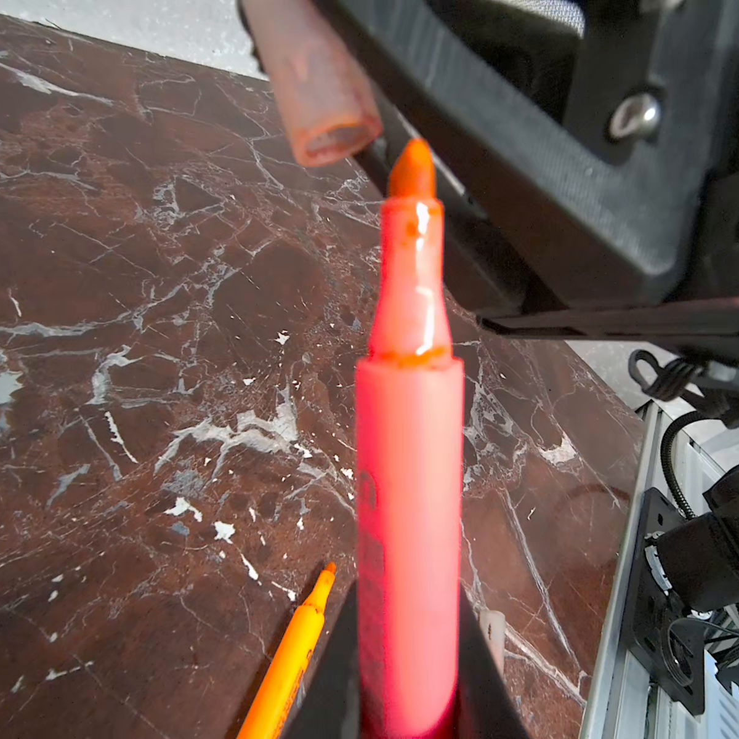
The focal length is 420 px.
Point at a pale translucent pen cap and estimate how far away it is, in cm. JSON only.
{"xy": [326, 96], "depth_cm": 6.4}
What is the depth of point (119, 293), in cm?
26.6
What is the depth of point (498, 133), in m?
0.062
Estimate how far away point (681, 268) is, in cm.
6.7
